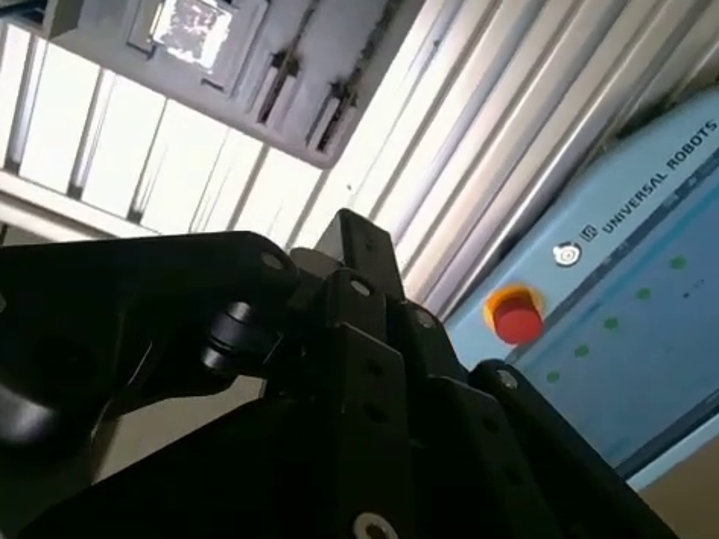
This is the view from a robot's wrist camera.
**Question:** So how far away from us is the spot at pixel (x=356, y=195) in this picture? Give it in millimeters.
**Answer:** 380

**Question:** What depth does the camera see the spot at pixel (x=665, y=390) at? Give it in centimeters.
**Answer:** 43.6

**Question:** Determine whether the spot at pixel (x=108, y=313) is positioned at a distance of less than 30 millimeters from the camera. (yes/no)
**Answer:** no

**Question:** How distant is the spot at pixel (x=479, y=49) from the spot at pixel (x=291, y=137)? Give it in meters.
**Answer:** 0.117

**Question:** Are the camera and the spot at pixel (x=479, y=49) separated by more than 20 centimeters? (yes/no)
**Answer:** yes

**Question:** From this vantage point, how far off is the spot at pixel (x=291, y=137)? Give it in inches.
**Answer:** 13.7

